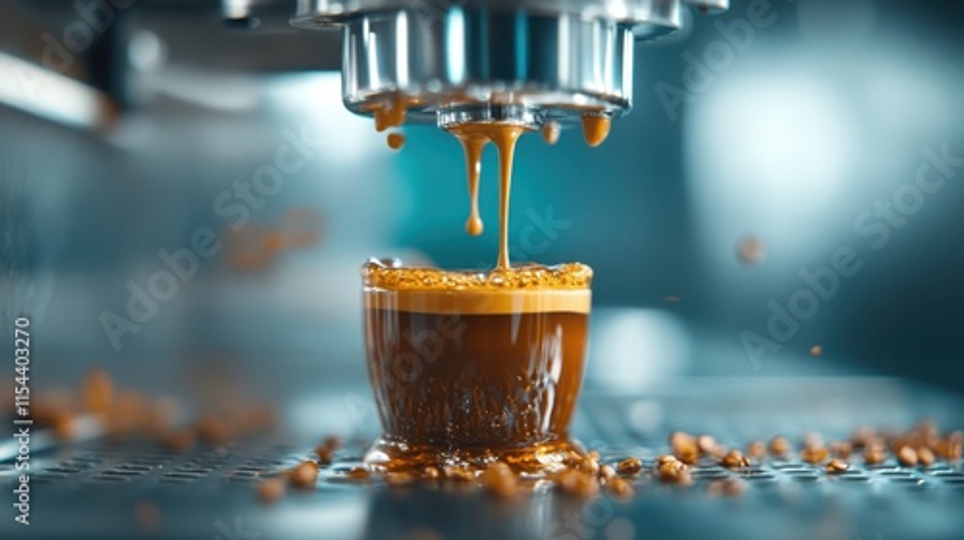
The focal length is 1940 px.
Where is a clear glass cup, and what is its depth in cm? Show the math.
Location: (475, 363)
Opposite edges: (371, 380), (587, 346)
Size in the image = √((587 - 371)² + (380 - 346)²) = 219 px
Physical size ≈ 5.6 cm
Distance = focal length · physical size / size in the image = 1940 · 5.6 / 219 = 49.6 cm
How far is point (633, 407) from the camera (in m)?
0.585
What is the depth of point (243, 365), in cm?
57.1
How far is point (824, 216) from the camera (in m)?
0.578
